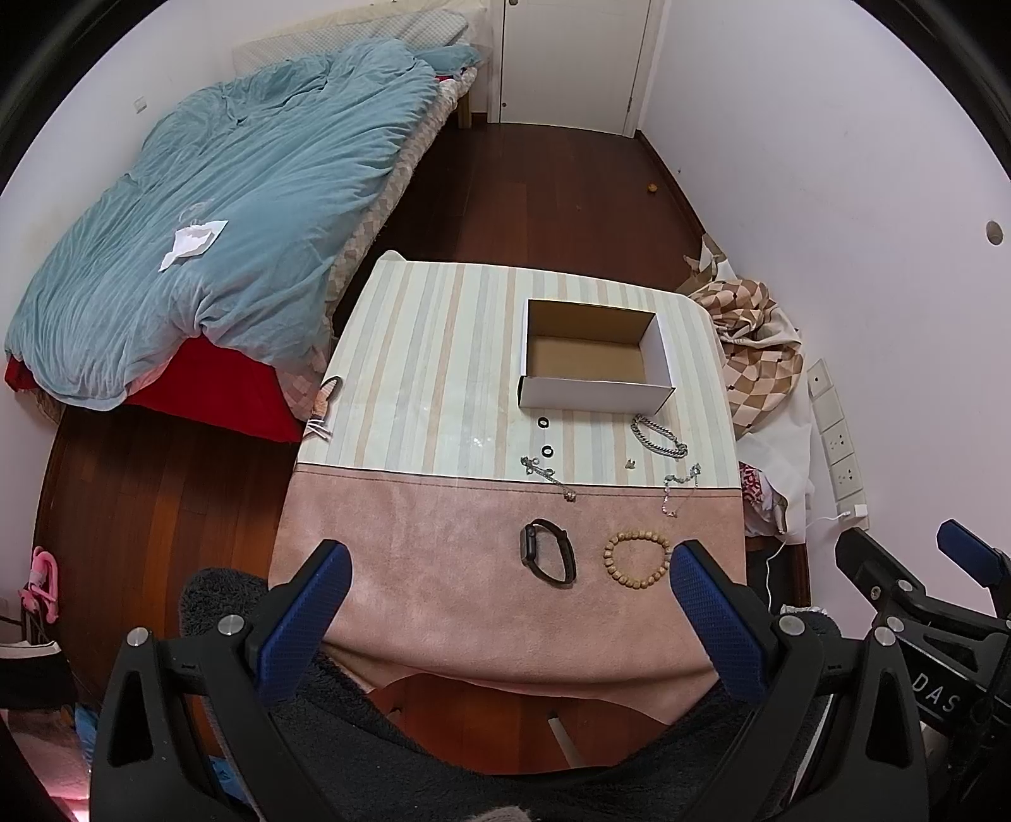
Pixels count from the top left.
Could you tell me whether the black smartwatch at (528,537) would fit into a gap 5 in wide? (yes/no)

yes

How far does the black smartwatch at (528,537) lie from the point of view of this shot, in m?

0.405 m

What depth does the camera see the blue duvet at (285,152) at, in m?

0.582 m

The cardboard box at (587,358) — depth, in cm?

51.4 cm

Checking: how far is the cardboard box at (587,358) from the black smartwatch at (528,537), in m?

0.254 m

